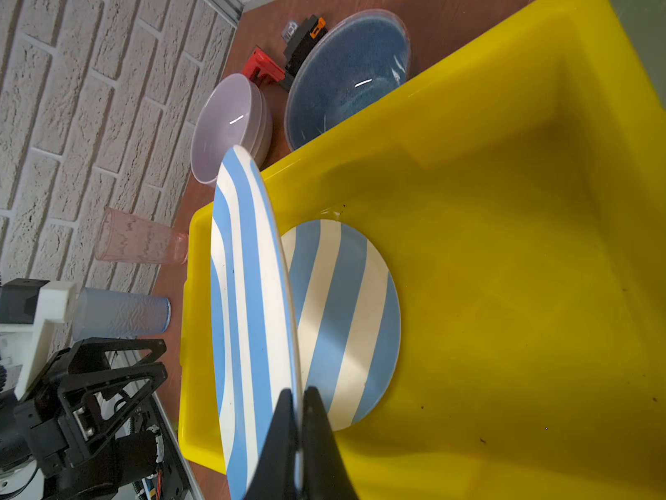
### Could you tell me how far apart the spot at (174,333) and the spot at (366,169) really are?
0.465 m

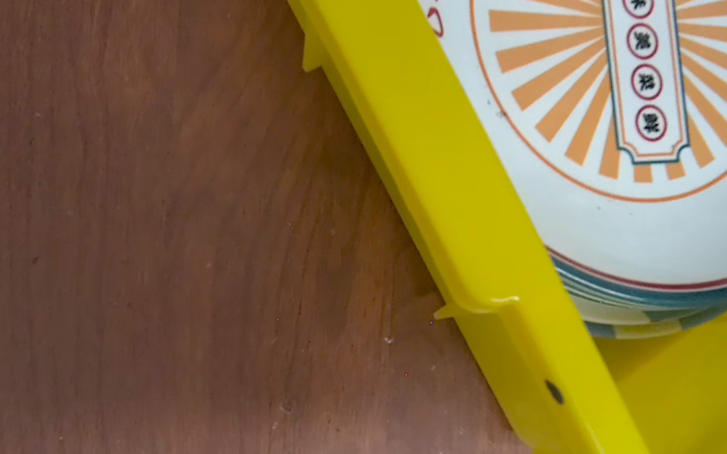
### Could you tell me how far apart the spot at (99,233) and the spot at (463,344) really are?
0.139 m

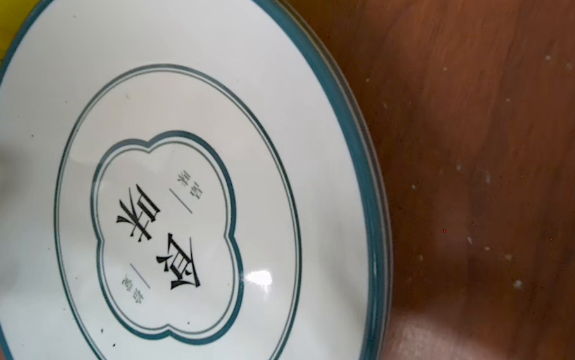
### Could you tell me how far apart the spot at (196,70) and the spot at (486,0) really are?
0.097 m

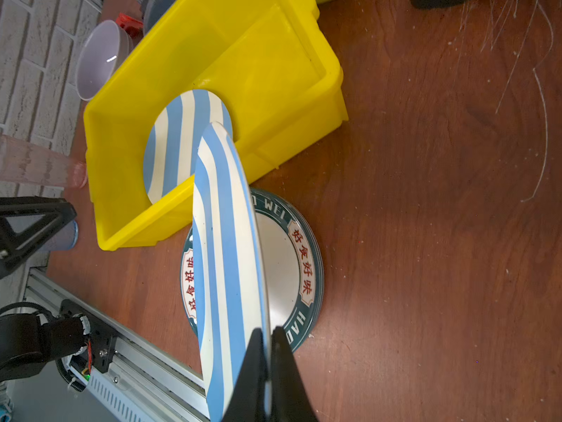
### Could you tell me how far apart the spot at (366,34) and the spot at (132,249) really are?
0.496 m

